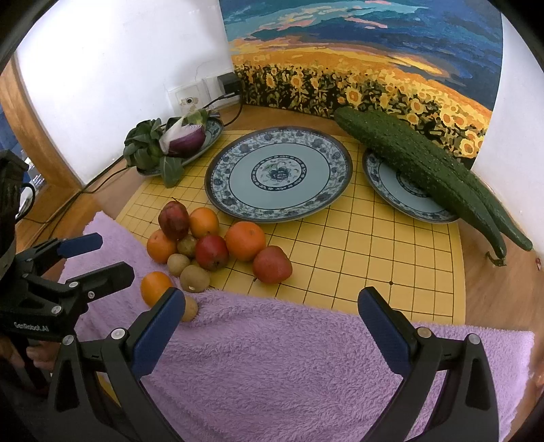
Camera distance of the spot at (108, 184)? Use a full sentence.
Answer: In this image, the depth of the spot at (108, 184) is roughly 35.0 centimetres.
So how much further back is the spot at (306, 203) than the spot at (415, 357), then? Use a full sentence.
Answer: Subtracting the depth of the spot at (415, 357) from that of the spot at (306, 203) gives 15.9 centimetres.
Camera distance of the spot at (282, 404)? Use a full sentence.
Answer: Measured from the camera, the spot at (282, 404) is 10.6 centimetres away.
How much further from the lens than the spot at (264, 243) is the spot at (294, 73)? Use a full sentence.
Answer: The extra depth of the spot at (294, 73) over the spot at (264, 243) is 11.8 centimetres.
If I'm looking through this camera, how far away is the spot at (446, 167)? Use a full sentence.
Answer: The picture puts the spot at (446, 167) at a depth of 15.8 centimetres.
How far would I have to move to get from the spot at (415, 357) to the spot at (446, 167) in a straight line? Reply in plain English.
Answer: Straight-line distance, the spot at (415, 357) to the spot at (446, 167): 20.6 centimetres.
